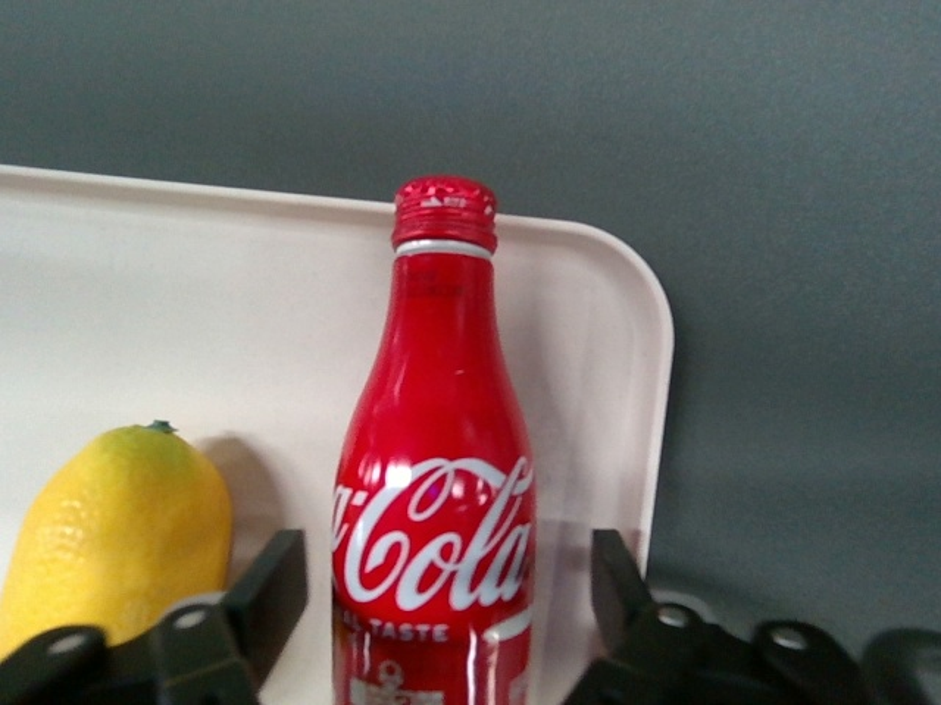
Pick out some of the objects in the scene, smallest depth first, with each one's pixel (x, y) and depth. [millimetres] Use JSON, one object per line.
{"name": "red Coca-Cola bottle", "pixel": [434, 520], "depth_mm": 124}
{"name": "yellow lemon", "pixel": [137, 523], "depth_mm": 137}
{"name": "white tray", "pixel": [250, 322], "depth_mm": 194}

